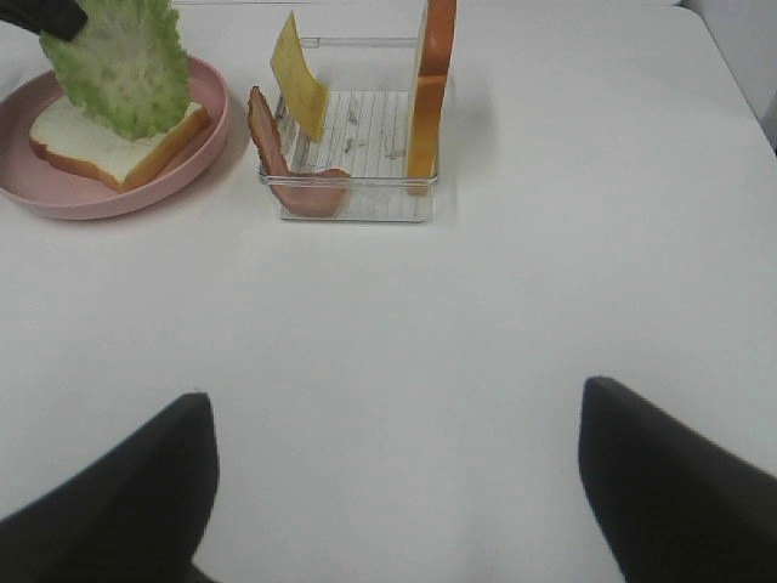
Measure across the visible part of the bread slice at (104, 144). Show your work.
Physical size ≈ 12.0 cm
Edge pixels: (30, 141), (183, 148)
Size in pixels = √((183 − 30)² + (148 − 141)²) = 153 px
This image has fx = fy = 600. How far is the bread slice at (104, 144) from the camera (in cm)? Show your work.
Depth = focal length × physical size / size in pixels = 600 × 12.0 / 153 = 47.1 cm
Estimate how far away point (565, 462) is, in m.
0.35
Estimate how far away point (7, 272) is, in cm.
44.5
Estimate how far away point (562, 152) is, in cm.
51.5
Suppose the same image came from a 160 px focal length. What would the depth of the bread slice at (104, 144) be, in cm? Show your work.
Depth = focal length × physical size / size in pixels = 160 × 12.0 / 153 = 12.5 cm
